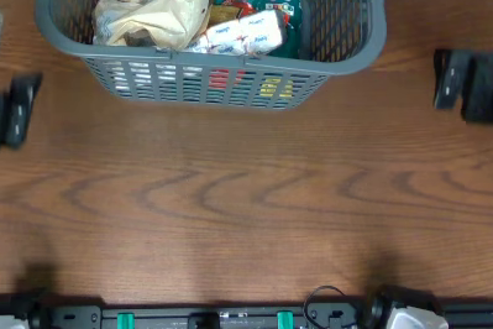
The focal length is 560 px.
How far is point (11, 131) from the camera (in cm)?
52.9
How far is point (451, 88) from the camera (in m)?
0.571
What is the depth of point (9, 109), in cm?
51.7
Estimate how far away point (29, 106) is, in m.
0.521
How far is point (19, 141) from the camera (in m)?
0.534
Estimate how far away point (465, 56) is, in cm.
55.3
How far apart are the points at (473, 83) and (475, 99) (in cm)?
1.8
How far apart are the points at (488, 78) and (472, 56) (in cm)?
2.6
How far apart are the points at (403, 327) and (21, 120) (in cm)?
48.7
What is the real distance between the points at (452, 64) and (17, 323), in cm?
55.4
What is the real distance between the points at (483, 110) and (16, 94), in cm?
45.0
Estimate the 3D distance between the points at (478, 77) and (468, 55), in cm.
2.6
